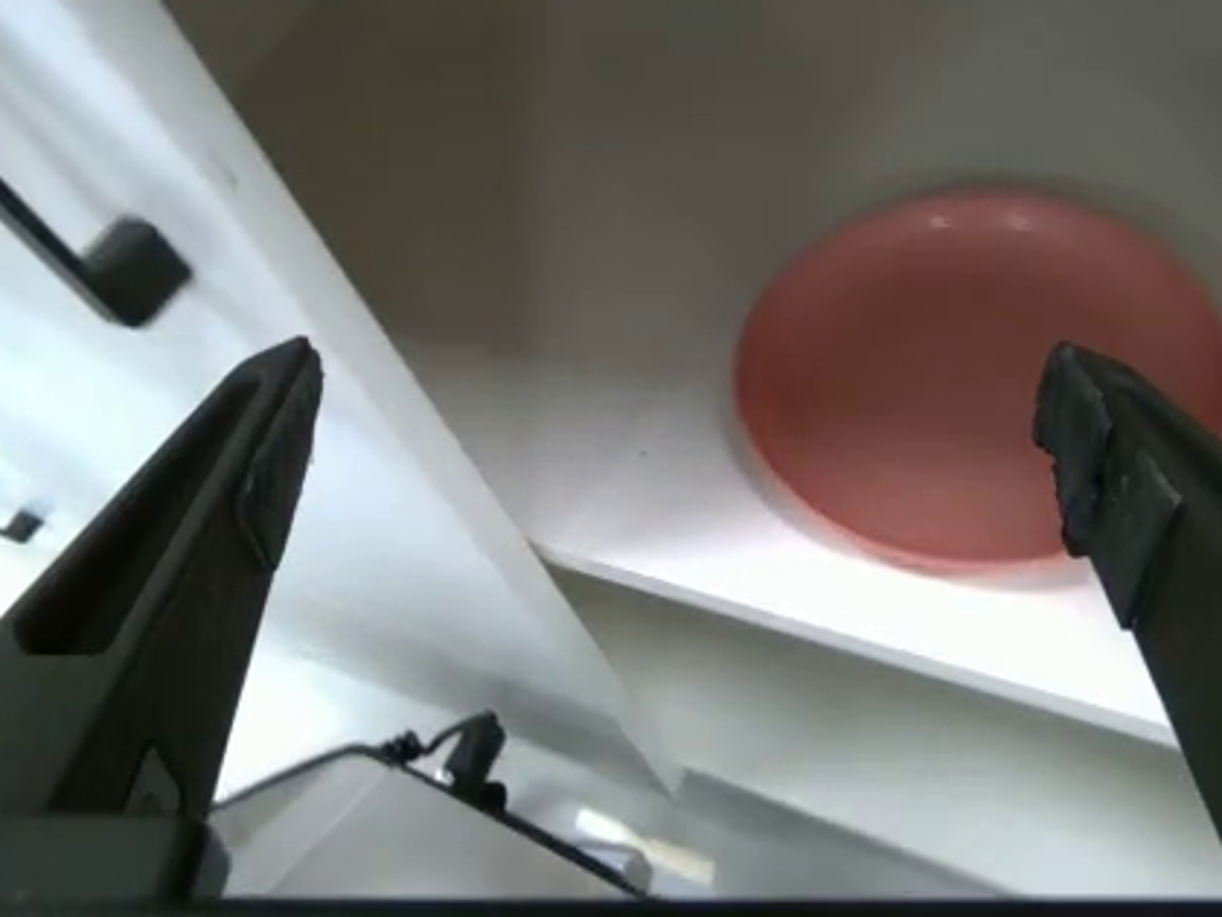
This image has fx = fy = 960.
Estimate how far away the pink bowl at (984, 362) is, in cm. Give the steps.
Real span ~ 15.0 cm
Endpoints: (799, 497), (1152, 241)
Apparent span = sqrt((1152 - 799)**2 + (497 - 241)**2) = 436 px
Distance from the camera = focal length * real span / apparent span = 960 * 15.0 / 436 = 33.0 cm
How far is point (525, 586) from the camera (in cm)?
36.0
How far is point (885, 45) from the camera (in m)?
0.445
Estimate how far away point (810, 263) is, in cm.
36.8
